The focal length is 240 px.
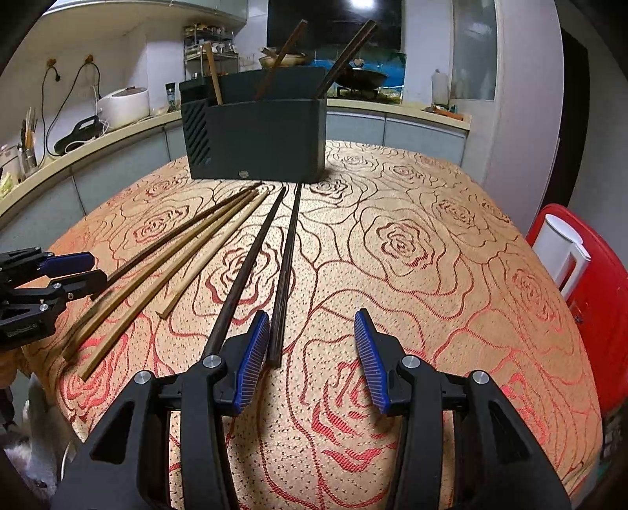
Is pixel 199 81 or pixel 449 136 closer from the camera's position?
pixel 199 81

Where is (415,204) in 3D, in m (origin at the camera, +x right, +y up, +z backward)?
(0.128, 0.066, -0.277)

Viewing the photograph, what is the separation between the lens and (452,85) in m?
1.009

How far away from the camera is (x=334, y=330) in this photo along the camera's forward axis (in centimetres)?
13.7

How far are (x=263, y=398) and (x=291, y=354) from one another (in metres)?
0.030

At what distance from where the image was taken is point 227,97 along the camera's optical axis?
286mm

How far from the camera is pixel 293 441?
0.282 feet

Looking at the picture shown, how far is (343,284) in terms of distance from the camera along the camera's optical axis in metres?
0.167

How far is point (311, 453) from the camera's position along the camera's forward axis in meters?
0.081

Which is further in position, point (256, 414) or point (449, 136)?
point (449, 136)

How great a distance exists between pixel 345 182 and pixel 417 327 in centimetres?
24.0

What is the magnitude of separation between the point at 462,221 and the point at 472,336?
0.564ft

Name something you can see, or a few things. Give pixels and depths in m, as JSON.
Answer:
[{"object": "black chopsticks", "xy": [248, 265], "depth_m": 0.176}]

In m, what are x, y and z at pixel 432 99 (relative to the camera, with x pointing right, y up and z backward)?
(0.749, 0.986, -1.127)

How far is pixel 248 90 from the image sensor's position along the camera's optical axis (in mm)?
277

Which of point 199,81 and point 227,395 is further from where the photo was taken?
point 199,81

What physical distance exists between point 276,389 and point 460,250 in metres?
0.203

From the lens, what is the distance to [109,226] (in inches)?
9.18
